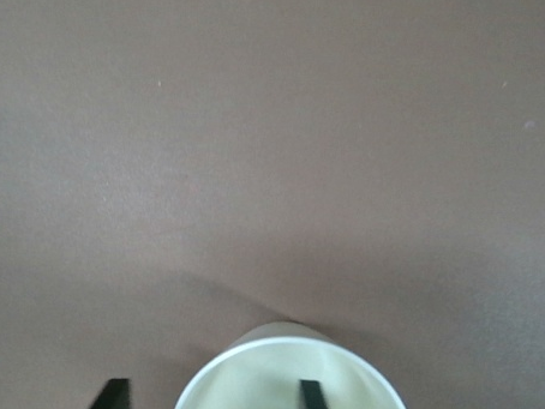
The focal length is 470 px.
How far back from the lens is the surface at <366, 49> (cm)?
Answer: 23.3 cm
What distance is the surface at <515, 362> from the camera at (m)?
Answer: 0.223 m
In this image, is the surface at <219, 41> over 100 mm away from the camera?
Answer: yes
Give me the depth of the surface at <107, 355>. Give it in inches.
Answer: 8.7 in
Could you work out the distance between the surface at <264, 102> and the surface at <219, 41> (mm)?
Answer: 38 mm
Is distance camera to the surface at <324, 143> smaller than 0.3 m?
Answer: yes
